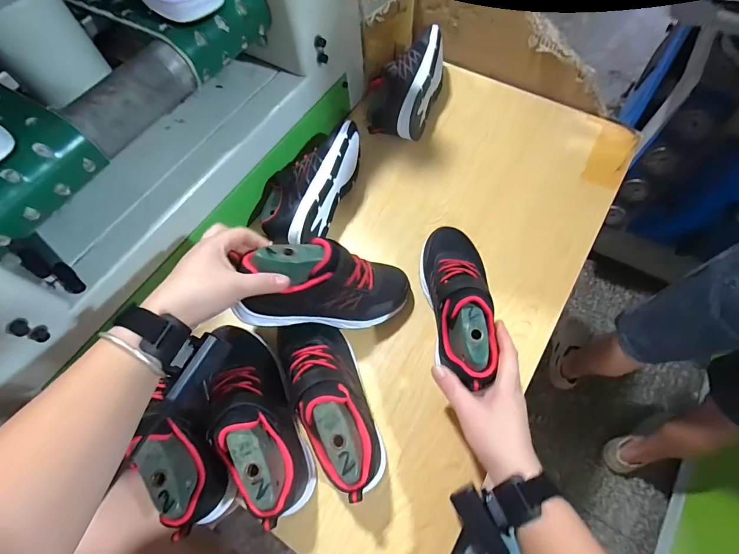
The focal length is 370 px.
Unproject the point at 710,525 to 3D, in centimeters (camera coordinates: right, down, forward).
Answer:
(80.4, 58.6, 86.3)

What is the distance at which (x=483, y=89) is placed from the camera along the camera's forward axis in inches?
27.57

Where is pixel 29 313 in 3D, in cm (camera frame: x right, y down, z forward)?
(-34.2, 3.6, 36.7)

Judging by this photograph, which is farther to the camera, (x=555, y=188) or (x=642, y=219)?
(x=642, y=219)

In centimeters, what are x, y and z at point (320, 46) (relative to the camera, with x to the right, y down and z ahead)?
(-7.1, -33.2, 52.7)

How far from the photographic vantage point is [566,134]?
0.637 meters

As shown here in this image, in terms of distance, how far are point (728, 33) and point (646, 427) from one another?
3.535 ft

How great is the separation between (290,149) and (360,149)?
0.121 m

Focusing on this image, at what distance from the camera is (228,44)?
451mm

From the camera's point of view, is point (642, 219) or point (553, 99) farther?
point (642, 219)

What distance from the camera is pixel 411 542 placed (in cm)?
40.1

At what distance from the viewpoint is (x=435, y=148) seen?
64.6 centimetres

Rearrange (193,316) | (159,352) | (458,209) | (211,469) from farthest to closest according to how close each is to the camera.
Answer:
(458,209) > (211,469) > (193,316) > (159,352)

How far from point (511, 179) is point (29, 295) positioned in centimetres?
64.9

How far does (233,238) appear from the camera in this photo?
0.381 metres

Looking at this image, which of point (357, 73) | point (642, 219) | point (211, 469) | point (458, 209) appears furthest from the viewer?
point (642, 219)

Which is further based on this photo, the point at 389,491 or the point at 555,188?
the point at 555,188

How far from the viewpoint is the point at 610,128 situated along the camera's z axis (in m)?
0.638

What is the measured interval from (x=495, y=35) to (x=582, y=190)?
32.9cm

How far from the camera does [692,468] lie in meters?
0.995

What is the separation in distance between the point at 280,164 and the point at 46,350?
1.256 feet

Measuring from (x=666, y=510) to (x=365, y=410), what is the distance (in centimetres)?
113.7

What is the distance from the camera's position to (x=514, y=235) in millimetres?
558
